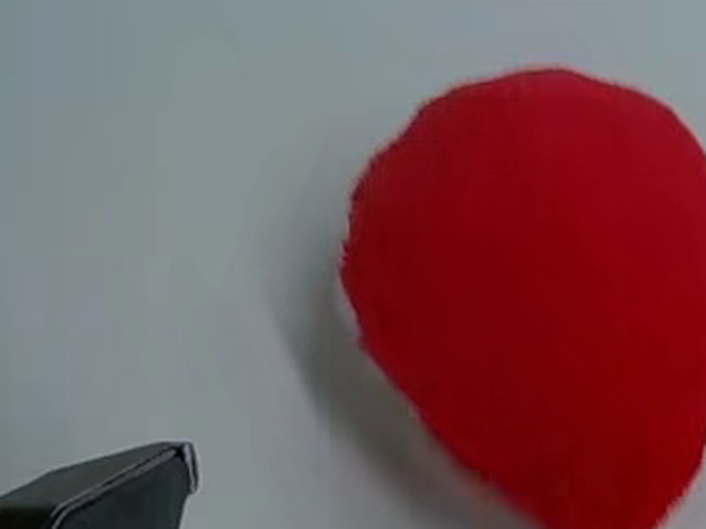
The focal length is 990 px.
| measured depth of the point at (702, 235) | 14.5 cm |
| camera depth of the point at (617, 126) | 15.1 cm |
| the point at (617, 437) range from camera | 13.3 cm |
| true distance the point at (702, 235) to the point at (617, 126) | 2.1 cm |
